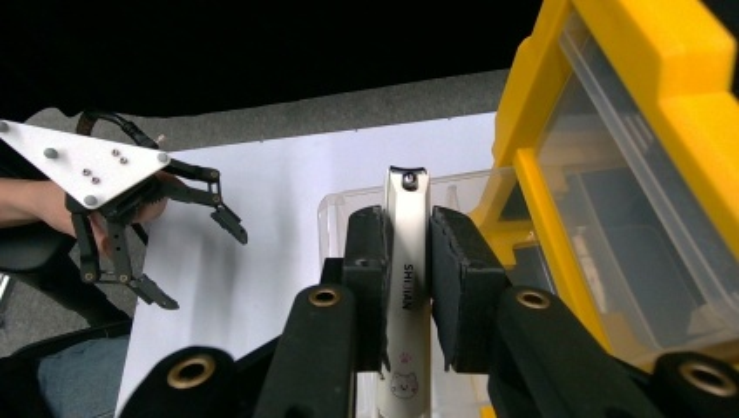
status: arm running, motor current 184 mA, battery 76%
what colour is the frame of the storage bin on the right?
yellow
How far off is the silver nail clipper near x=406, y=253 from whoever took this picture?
~93mm
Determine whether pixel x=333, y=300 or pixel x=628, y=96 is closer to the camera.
pixel x=333, y=300
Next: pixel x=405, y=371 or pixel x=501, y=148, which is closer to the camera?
pixel x=405, y=371
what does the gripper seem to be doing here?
picking up or moving a nail clipper
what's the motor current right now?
184 mA
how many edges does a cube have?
12 edges
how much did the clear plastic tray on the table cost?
i can't tell its price from a photo.
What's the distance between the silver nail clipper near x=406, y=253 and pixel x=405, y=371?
~27mm
